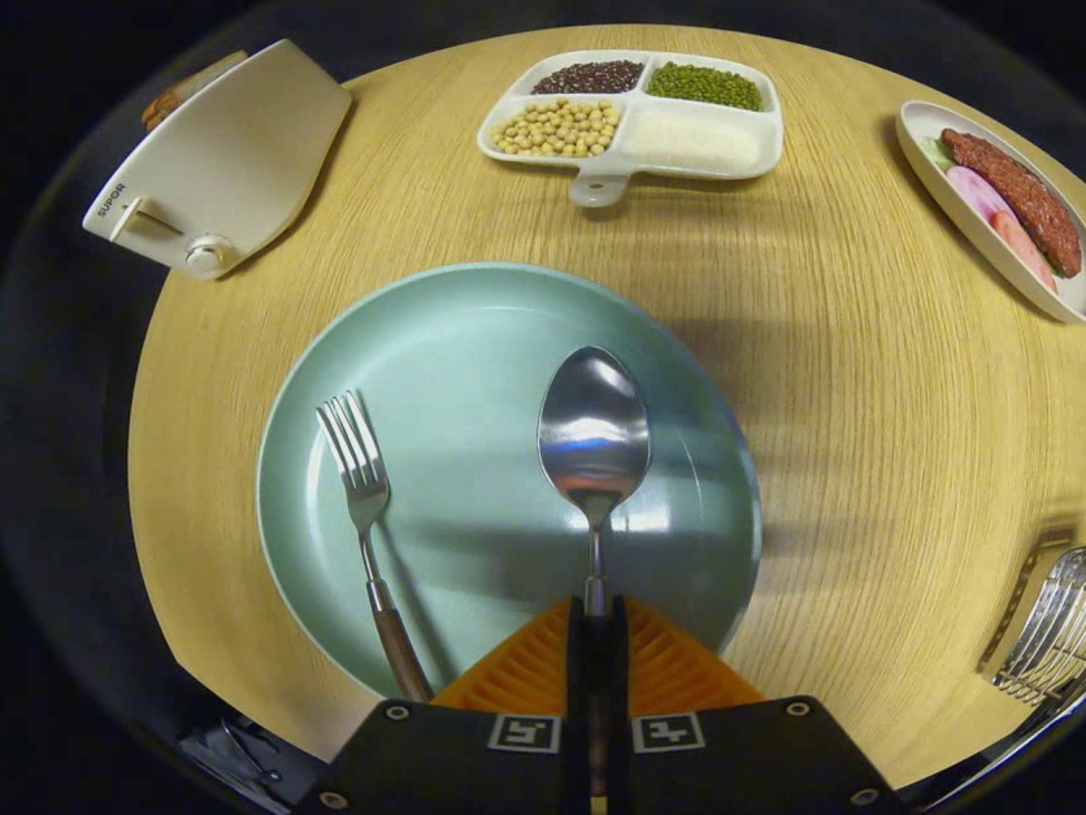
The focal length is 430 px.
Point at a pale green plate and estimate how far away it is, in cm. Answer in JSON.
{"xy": [447, 347], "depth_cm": 16.9}
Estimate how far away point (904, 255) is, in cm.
15.7
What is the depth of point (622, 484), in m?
0.147
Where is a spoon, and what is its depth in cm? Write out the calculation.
Pixel: (591, 425)
Opposite edges: (551, 481), (641, 481)
Span in pixels = 641 - 551 = 90 px
Physical span ≈ 3.2 cm
Distance = focal length × physical span / span in pixels = 430 × 3.2 / 90 = 15.3 cm
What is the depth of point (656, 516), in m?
0.154
